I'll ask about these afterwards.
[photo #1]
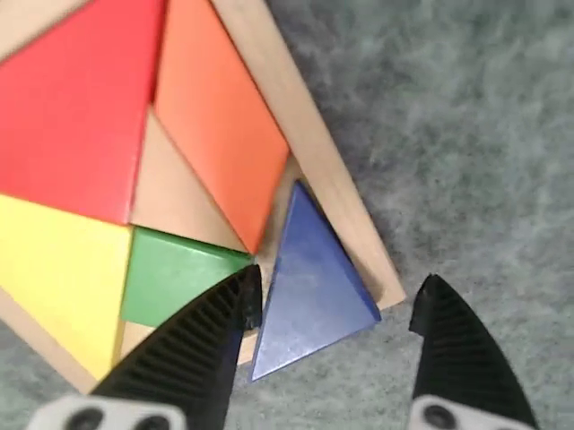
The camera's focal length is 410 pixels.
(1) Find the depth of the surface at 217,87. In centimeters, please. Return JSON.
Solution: {"value_cm": 10.7}
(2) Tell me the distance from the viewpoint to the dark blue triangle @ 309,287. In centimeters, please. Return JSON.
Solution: {"value_cm": 13.1}
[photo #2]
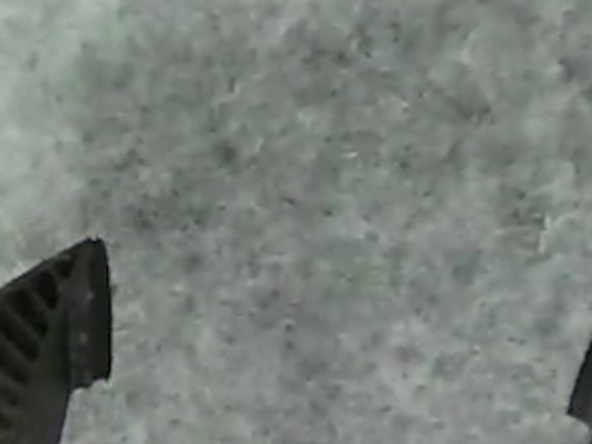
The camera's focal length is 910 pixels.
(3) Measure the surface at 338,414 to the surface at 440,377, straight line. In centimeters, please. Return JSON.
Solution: {"value_cm": 1.6}
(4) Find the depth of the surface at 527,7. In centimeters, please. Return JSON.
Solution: {"value_cm": 12.6}
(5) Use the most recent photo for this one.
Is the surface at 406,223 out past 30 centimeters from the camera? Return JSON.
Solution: {"value": false}
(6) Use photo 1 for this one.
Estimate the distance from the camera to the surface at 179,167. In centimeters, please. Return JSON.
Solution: {"value_cm": 11.7}
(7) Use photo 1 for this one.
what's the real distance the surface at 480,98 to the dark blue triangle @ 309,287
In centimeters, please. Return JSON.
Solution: {"value_cm": 7.4}
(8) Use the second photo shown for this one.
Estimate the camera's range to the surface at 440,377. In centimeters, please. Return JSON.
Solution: {"value_cm": 14.5}
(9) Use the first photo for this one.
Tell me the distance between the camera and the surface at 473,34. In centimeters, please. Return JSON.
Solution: {"value_cm": 10.4}
